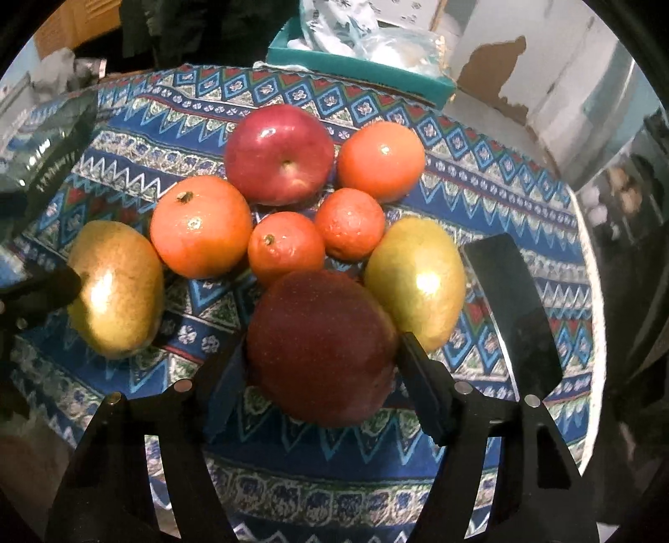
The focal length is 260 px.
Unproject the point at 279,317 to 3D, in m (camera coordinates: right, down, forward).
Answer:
(-0.017, 0.018, 0.095)

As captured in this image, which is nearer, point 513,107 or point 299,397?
point 299,397

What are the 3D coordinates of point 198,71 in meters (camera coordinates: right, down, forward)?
(-0.153, -0.244, 0.217)

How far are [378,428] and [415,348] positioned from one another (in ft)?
0.233

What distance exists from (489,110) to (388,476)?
1.737 m

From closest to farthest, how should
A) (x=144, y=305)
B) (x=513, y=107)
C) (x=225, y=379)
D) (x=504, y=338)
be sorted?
(x=225, y=379) < (x=144, y=305) < (x=504, y=338) < (x=513, y=107)

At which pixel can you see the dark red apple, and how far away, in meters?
(317, 343), 0.088 meters

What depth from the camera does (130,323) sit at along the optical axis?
0.318 feet

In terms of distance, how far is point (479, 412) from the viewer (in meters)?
0.058

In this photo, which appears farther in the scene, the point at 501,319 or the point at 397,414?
the point at 501,319

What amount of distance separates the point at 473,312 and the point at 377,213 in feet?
0.368

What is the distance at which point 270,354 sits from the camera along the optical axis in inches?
3.63

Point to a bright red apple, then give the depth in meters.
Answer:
(278, 152), 0.140 meters

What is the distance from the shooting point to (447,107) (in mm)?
986

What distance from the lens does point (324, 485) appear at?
10.2 cm

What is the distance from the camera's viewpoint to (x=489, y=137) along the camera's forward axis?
238 millimetres

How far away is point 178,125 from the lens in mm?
195

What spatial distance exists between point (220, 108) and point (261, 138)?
0.137 m

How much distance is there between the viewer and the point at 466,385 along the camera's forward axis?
71mm
